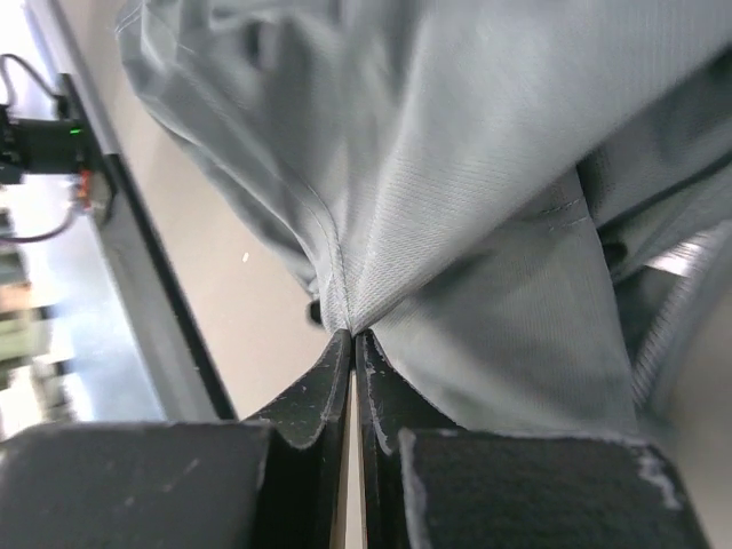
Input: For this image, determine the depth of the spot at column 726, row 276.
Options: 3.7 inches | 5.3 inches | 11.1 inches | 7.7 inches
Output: 5.3 inches
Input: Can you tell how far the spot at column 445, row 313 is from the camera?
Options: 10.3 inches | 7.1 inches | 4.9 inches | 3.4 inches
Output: 7.1 inches
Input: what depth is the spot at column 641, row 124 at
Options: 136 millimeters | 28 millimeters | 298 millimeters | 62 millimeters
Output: 136 millimeters
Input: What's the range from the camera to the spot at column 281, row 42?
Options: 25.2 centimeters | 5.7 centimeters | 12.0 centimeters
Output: 25.2 centimeters
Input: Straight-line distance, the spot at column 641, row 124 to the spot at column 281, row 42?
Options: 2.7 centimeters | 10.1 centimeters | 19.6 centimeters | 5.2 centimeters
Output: 19.6 centimeters
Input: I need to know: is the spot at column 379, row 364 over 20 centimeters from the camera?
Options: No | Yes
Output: No
